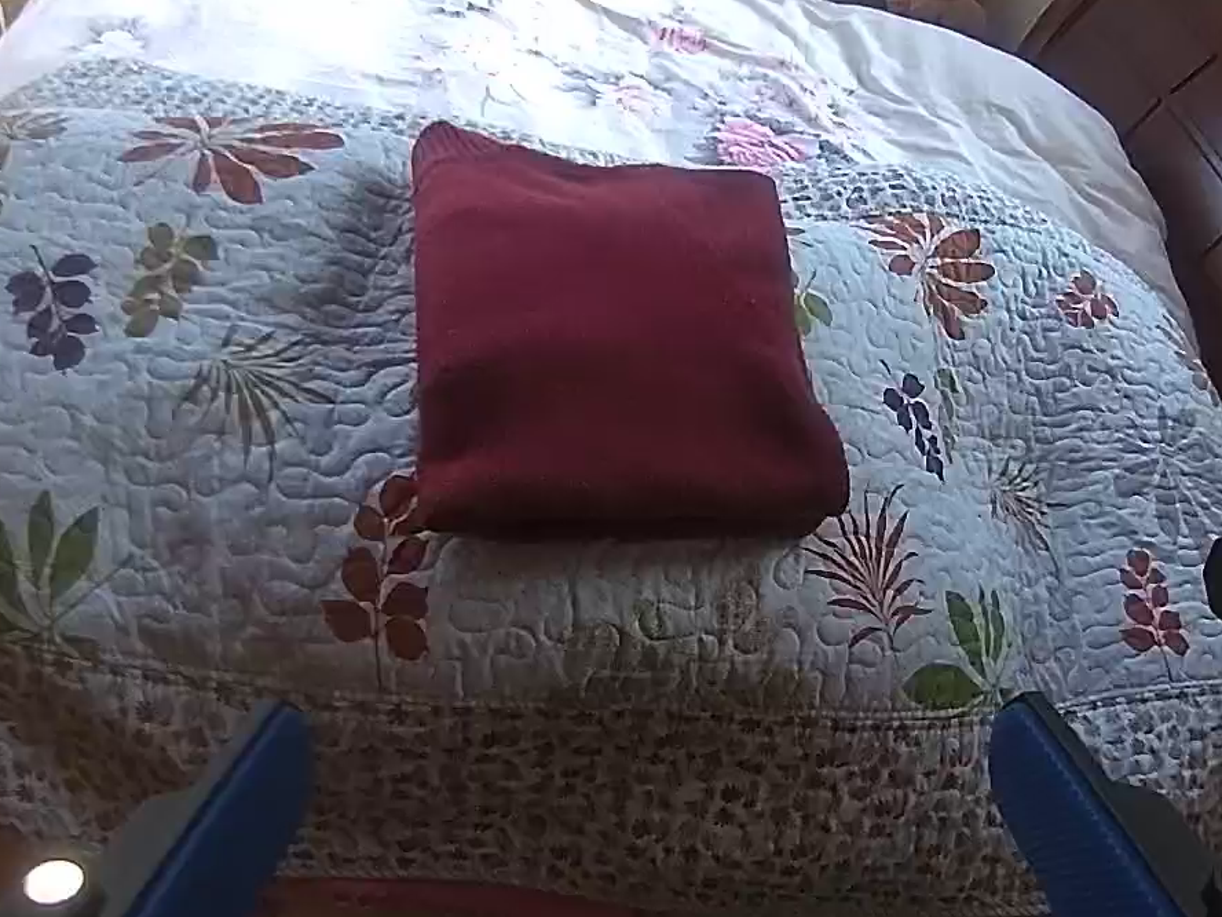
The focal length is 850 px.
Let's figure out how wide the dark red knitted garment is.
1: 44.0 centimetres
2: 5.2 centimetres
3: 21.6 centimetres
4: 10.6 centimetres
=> 3: 21.6 centimetres
